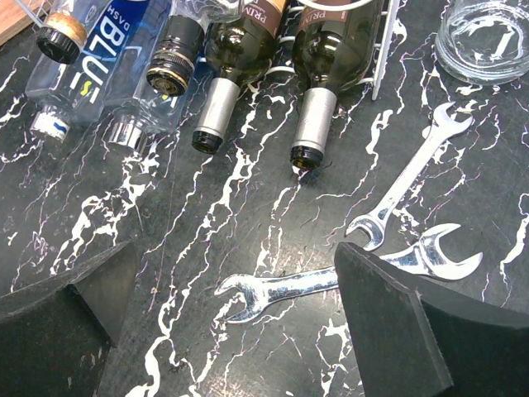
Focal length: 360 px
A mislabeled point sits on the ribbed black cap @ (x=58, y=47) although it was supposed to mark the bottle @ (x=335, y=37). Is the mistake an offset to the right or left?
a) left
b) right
a) left

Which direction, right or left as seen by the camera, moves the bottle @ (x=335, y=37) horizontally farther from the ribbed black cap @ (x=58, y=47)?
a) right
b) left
a) right

